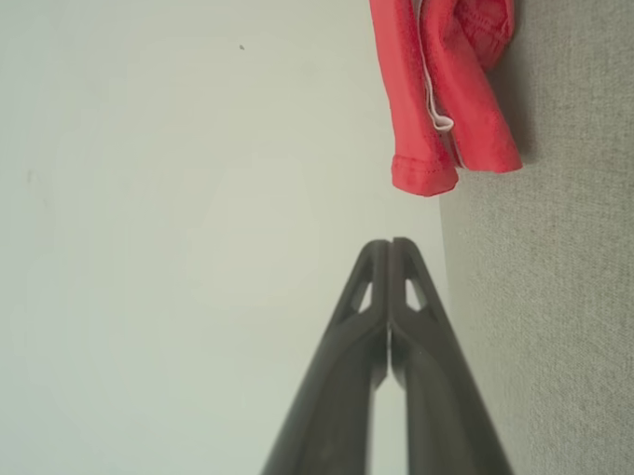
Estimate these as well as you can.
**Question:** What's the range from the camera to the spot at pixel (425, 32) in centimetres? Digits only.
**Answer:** 17.1

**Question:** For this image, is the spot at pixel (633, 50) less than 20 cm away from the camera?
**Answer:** yes

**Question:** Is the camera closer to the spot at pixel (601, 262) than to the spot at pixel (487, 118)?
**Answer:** yes

